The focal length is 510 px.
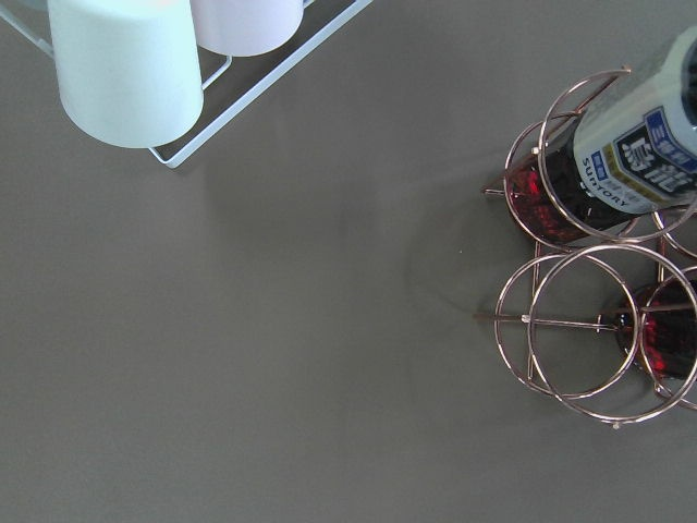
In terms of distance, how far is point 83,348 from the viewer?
14.05 inches

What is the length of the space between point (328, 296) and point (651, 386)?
0.233 metres

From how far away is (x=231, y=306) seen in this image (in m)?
0.358

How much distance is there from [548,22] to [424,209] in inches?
6.49

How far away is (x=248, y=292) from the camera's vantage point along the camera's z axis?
0.358 meters

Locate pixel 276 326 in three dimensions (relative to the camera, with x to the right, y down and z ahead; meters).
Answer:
(-0.051, 0.043, 0.356)

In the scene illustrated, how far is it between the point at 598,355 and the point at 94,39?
353mm

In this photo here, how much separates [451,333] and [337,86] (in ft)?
0.639

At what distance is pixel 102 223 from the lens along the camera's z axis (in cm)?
36.2

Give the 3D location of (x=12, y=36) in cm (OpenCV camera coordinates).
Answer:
(-24.8, -16.8, 37.1)

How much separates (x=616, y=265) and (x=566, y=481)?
0.504ft

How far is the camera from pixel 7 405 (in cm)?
35.5

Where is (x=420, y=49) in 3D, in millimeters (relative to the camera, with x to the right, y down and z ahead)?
(52, -156, 367)

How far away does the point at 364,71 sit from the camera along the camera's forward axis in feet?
1.203

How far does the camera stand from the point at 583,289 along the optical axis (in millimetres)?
356

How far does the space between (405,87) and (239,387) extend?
9.60 inches

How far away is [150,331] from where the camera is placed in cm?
35.7

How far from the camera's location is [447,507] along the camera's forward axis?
34.6 cm
